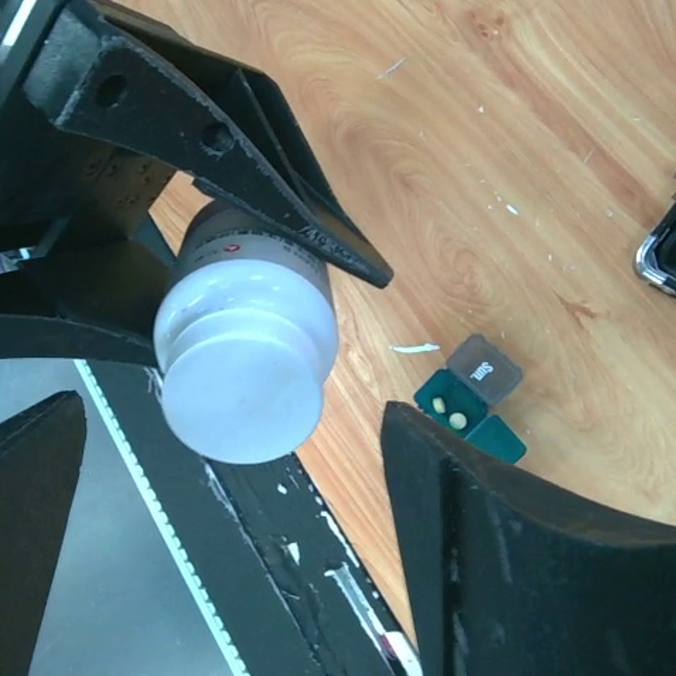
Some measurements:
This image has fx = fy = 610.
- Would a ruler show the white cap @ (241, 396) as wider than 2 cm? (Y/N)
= Y
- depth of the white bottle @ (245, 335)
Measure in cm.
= 13.6
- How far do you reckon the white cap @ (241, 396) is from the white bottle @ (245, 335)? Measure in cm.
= 1.5
